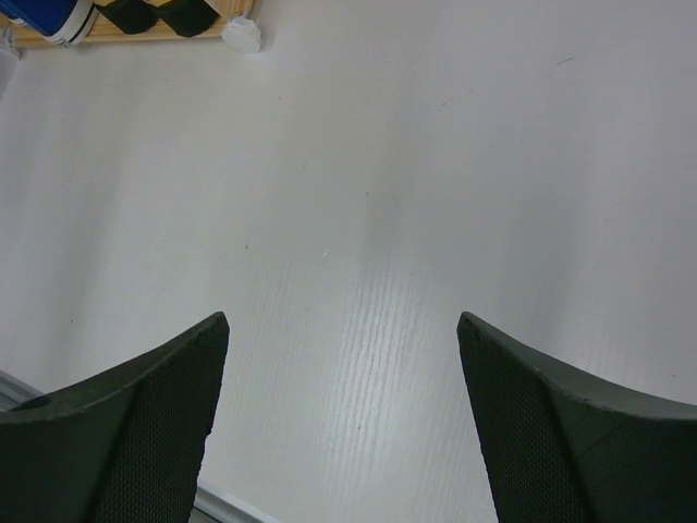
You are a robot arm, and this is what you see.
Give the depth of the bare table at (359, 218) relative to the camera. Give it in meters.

0.335 m

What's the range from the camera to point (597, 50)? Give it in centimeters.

27.9 cm

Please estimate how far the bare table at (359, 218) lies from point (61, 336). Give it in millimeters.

371 mm

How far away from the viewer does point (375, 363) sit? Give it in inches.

12.4 in

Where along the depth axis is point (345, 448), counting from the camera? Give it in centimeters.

31.6 cm

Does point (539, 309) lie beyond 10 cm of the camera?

yep

